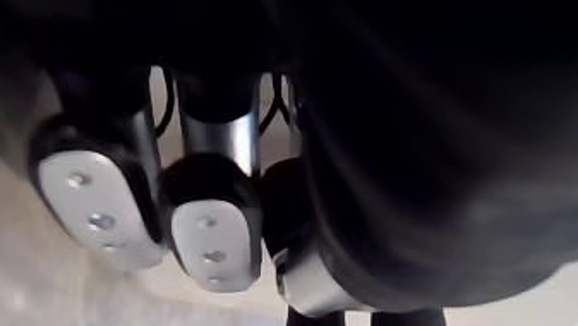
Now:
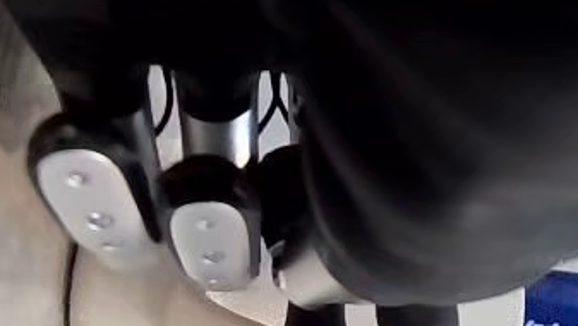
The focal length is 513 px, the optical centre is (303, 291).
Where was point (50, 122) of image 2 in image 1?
on the gripper
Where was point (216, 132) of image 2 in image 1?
on the gripper
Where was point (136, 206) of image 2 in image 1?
on the gripper
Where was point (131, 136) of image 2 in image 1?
on the gripper
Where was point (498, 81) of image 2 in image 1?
on the gripper
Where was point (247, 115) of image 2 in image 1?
on the gripper
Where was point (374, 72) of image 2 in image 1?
on the gripper
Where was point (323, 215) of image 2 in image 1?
on the gripper
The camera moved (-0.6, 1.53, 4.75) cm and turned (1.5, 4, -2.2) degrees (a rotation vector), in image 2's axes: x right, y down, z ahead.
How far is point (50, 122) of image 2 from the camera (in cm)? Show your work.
Same point in image 1: it moves with the camera, so can't triangulate
Depth by eye ≈ 8.5 cm
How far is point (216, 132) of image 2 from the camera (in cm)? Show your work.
Same point in image 1: it moves with the camera, so can't triangulate
Depth by eye ≈ 10.5 cm
